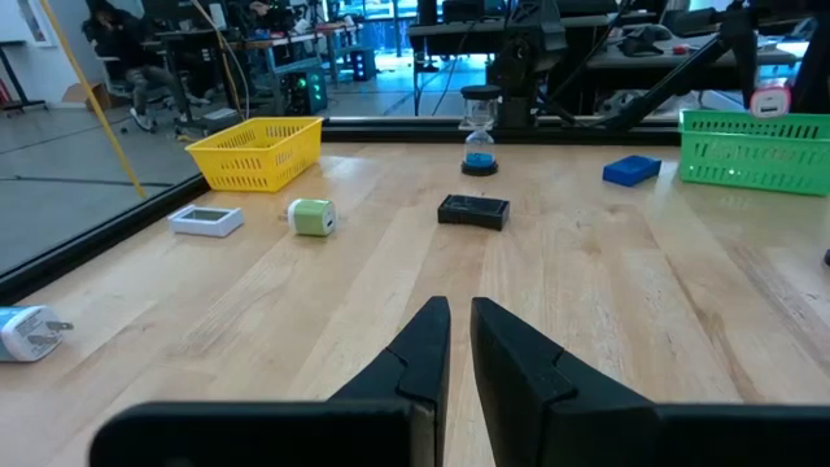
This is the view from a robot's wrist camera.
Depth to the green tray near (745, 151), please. About 41.3 cm
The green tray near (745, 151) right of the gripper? Yes
